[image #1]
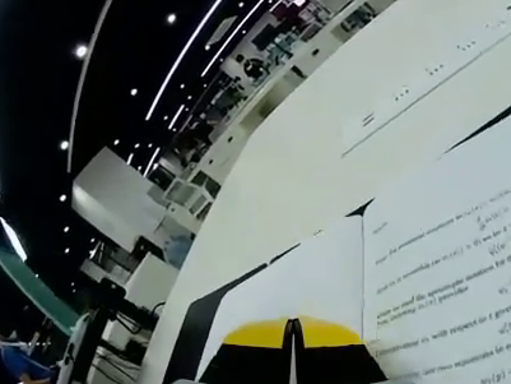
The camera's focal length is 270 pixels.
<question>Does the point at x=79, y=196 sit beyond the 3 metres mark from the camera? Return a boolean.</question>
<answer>True</answer>
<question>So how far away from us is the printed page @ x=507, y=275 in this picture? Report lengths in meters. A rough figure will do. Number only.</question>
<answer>0.07</answer>
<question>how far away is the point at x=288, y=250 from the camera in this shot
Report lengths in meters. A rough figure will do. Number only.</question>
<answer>0.25</answer>
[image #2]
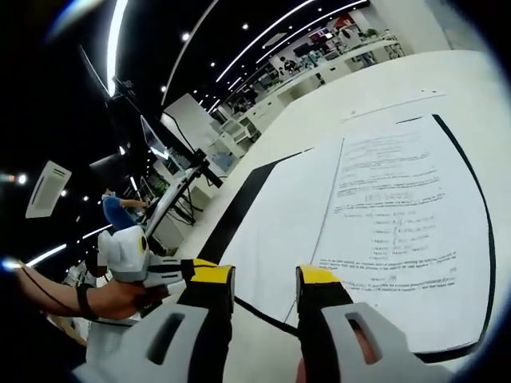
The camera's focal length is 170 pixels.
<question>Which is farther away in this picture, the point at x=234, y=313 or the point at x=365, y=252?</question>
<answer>point at x=234, y=313</answer>
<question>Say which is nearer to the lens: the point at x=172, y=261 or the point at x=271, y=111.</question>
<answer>point at x=172, y=261</answer>
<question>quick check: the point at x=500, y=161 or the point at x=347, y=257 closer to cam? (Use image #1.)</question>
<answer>point at x=500, y=161</answer>
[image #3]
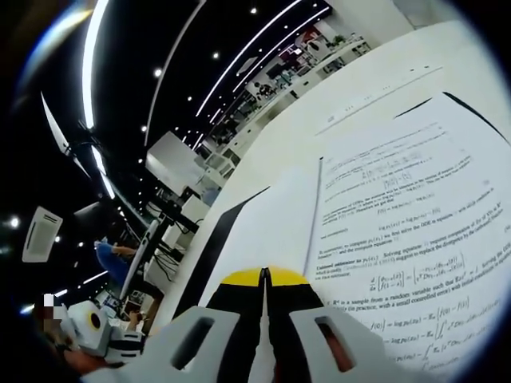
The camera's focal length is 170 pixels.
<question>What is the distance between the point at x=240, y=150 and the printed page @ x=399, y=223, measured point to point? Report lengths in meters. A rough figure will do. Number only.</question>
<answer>2.77</answer>
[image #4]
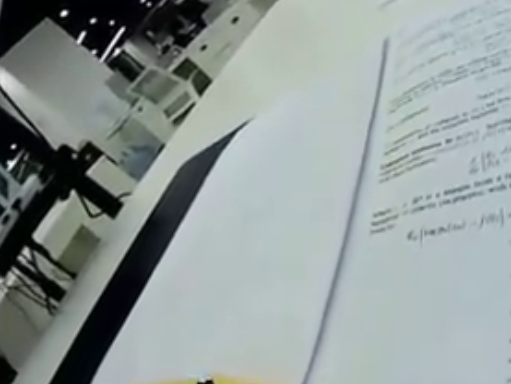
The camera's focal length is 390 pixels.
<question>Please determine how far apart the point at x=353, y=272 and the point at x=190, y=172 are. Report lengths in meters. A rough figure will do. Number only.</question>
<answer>0.29</answer>
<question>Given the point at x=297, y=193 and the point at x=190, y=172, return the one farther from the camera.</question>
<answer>point at x=190, y=172</answer>
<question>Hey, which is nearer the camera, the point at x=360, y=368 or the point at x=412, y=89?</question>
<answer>point at x=360, y=368</answer>
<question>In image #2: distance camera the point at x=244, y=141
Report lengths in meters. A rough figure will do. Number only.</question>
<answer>3.32</answer>
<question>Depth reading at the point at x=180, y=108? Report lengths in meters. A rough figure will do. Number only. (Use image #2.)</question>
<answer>3.89</answer>
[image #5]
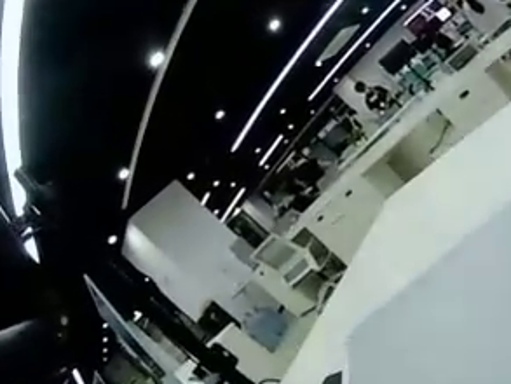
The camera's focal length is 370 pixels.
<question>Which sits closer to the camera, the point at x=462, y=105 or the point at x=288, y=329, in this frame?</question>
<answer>point at x=462, y=105</answer>
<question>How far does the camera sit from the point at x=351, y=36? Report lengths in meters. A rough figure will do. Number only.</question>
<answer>5.77</answer>
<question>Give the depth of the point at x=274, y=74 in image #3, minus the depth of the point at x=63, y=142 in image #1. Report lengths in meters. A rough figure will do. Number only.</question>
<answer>1.17</answer>
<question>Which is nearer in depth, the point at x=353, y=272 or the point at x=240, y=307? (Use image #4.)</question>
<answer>point at x=353, y=272</answer>
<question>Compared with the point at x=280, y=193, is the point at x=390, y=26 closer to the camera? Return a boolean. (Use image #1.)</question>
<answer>False</answer>
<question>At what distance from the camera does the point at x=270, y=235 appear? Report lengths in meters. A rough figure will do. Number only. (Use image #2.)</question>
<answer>0.24</answer>
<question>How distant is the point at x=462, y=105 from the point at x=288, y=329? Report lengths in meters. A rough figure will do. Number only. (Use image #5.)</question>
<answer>2.83</answer>
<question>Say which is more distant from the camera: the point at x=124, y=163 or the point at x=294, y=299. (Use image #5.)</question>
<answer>point at x=124, y=163</answer>
